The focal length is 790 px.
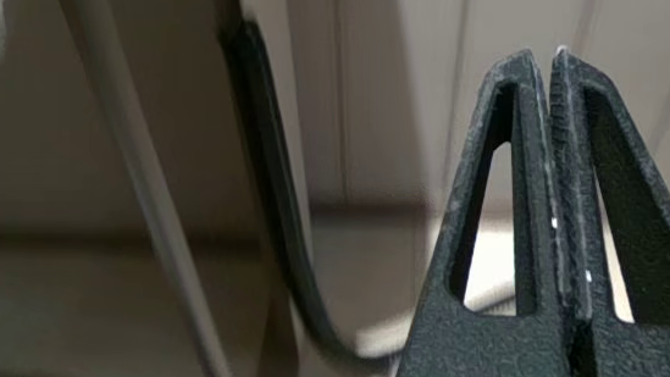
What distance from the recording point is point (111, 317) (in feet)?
3.54

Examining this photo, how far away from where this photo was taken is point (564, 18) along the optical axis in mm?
777

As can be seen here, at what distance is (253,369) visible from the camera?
39.08 inches

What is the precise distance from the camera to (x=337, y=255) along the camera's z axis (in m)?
1.07

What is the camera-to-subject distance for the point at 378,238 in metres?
1.07

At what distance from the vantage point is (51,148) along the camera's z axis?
0.98 meters

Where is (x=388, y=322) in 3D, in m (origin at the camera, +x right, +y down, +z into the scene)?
(0.071, 0.167, 1.019)

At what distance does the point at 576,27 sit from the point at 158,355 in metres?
0.65

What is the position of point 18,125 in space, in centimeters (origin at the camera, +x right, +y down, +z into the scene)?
(-34.8, -7.5, 95.7)

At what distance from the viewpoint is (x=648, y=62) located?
2.655 ft

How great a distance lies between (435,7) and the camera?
79.1 centimetres

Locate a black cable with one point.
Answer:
[267, 149]

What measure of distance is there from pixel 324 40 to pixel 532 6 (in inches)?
8.90
